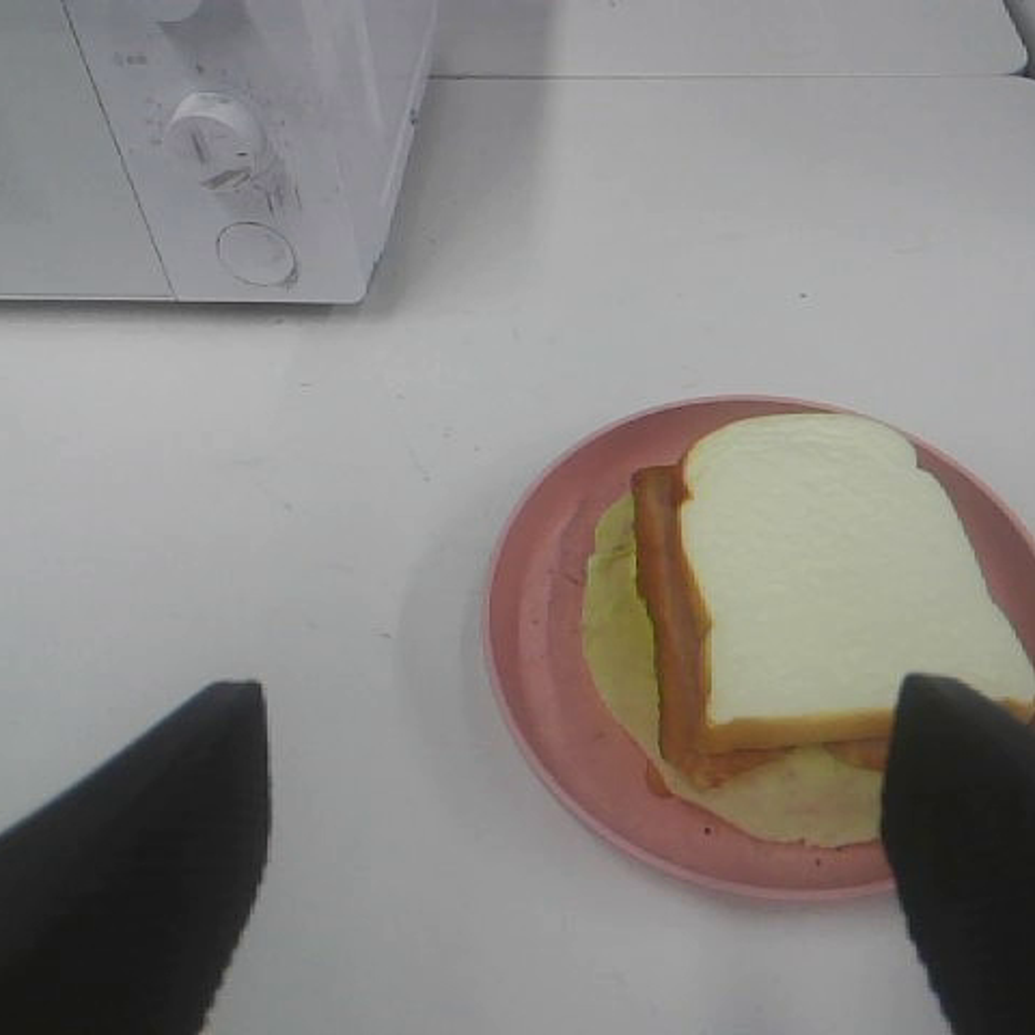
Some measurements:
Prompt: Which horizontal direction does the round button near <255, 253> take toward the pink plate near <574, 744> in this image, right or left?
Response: right

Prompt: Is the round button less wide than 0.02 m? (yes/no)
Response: no

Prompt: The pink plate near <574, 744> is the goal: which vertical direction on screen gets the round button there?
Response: down

